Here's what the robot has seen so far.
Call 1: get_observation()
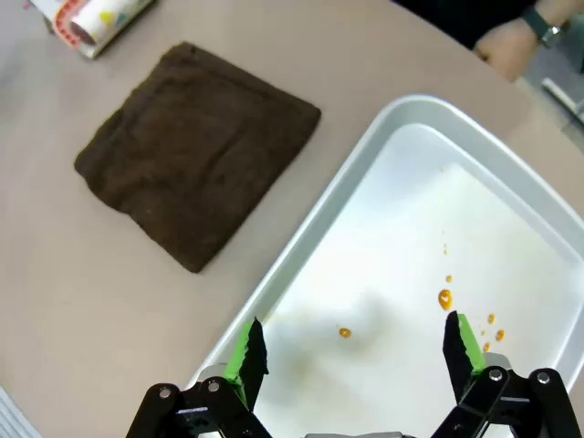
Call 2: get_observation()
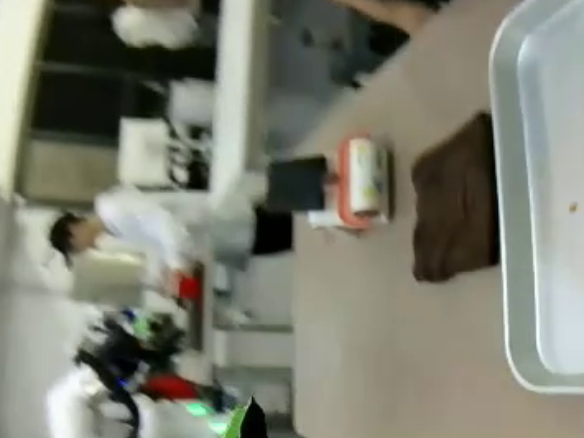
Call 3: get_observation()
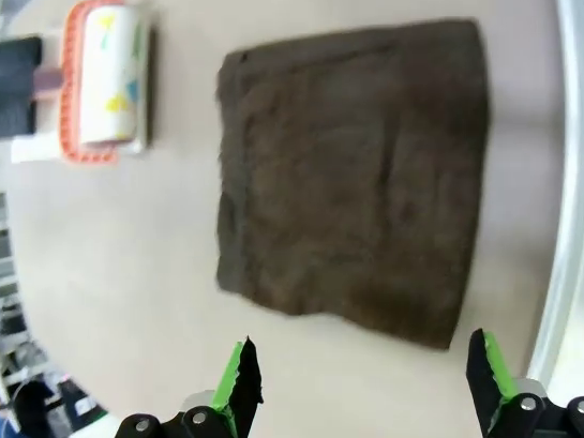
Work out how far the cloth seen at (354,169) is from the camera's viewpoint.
It's about 7.9 in away.
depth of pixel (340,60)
Depth: 7.6 in.
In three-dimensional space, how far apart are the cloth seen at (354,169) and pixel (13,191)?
That's roughly 23.4 in.
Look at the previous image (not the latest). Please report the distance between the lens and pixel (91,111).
I'd say 245.4 in.
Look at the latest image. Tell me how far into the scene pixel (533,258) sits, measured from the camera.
Around 6.3 in.
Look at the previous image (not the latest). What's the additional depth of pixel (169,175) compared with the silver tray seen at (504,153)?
It's 185.4 in deeper.
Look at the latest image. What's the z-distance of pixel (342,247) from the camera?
I'd estimate 8.3 in.
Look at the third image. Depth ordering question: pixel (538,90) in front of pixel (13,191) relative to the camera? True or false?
true
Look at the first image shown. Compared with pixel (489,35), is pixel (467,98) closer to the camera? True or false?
true
